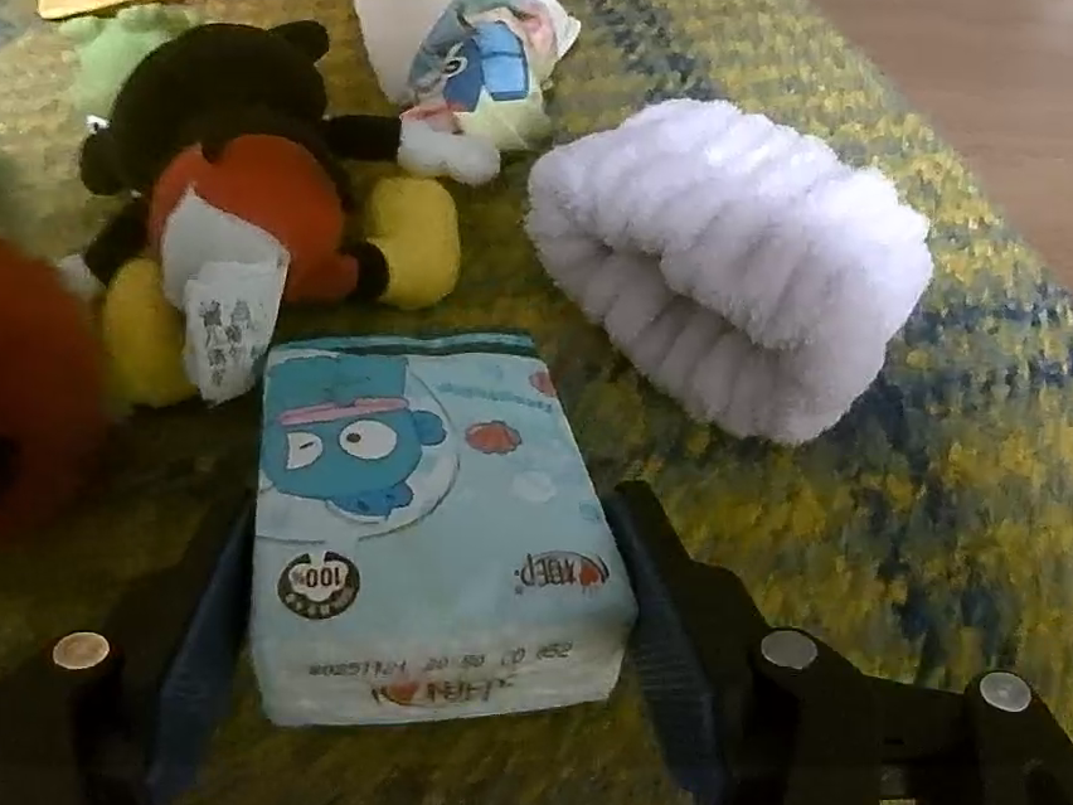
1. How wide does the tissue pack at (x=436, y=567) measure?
4.8 centimetres.
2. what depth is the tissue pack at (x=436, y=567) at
9.5 centimetres.
